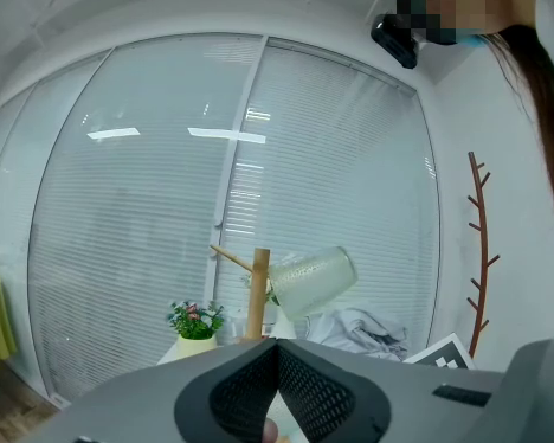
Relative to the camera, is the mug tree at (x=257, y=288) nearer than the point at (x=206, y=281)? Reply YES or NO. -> YES
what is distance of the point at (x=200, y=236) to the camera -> roughly 23.6 inches
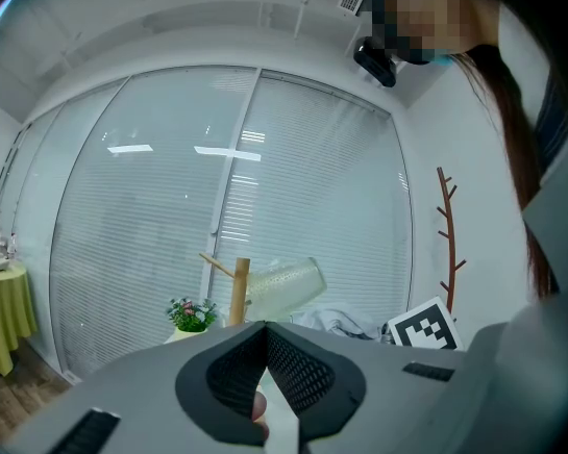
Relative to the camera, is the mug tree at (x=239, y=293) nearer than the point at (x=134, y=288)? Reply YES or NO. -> YES
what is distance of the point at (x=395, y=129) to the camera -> roughly 40.4 inches
